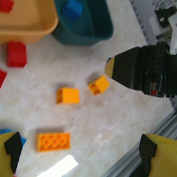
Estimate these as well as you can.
### Verify: width of the long orange-yellow brick seen at (53, 141) > 83mm?
no

### how long the long orange-yellow brick seen at (53, 141) in real life
A rough figure will do.
67mm

### distance from camera to the long orange-yellow brick seen at (53, 141)? A rough figure will do.
295mm

